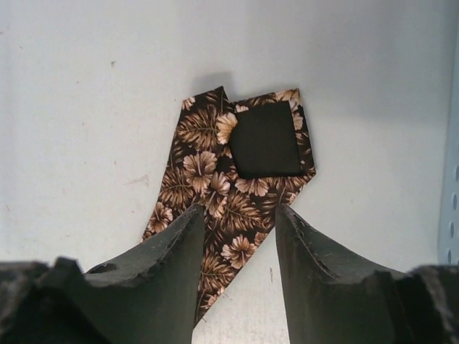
The gripper needs to line up with the fabric near (x=240, y=171); what side-to-side move does that take? Reply in plain English.
Maybe 1 millimetre right.
Given the gripper's current pointing direction, how far ahead of the fingertips is the fabric near (x=240, y=171)? Reply in plain English.
54 millimetres in the pointing direction.
